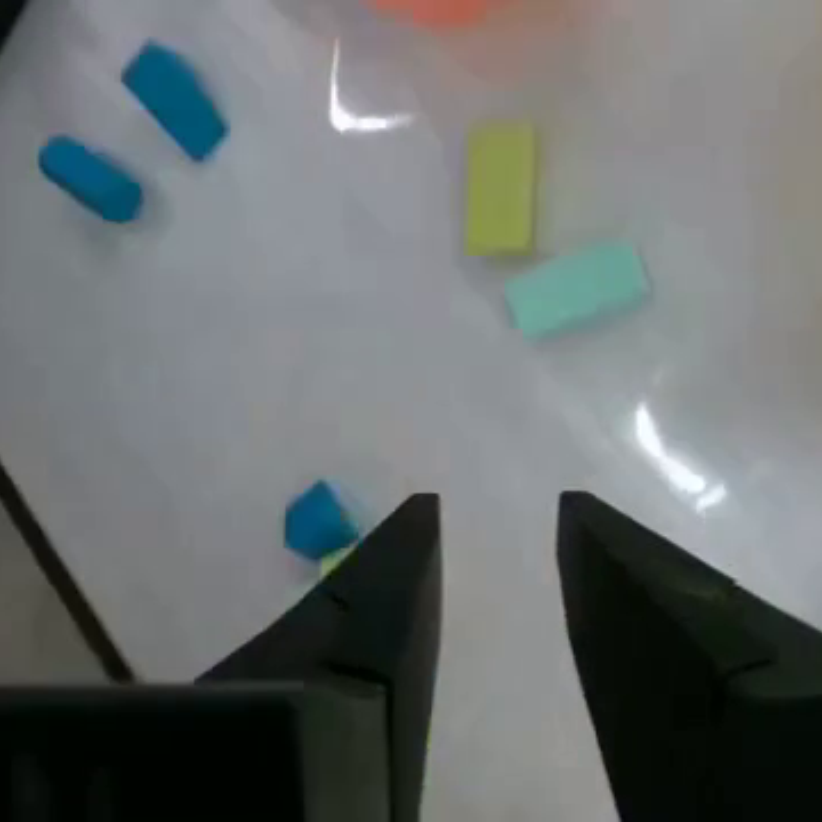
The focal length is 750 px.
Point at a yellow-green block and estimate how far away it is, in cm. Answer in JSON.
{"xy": [503, 140], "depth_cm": 34.2}
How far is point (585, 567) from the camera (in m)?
0.091
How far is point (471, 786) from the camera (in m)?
0.389
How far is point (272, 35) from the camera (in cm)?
41.3
